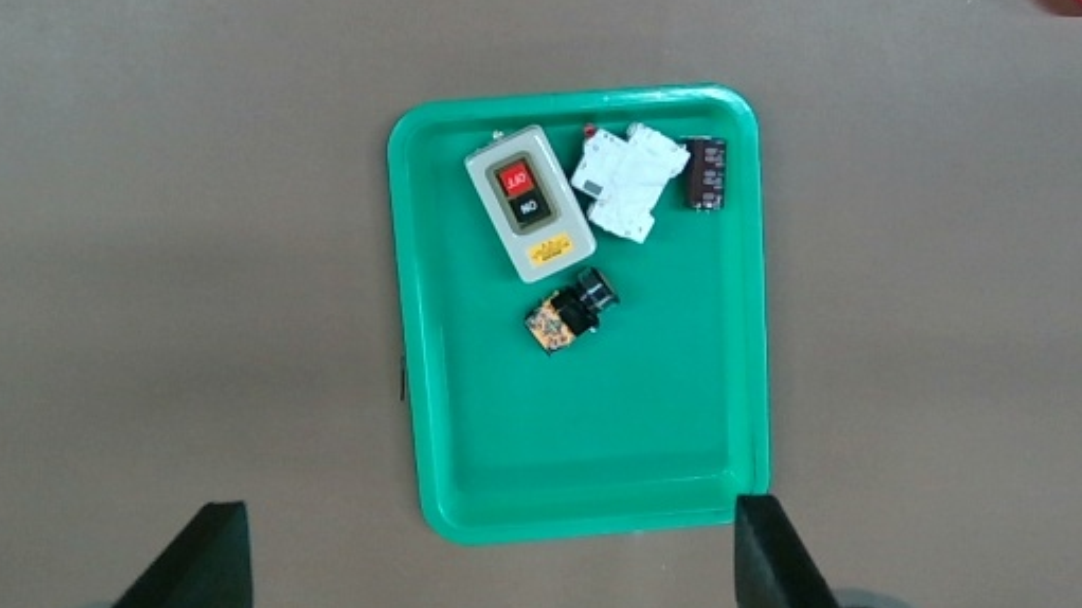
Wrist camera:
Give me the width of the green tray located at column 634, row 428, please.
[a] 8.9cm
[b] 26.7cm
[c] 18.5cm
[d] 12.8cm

b

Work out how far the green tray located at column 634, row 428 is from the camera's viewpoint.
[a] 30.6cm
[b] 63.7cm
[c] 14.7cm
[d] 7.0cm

b

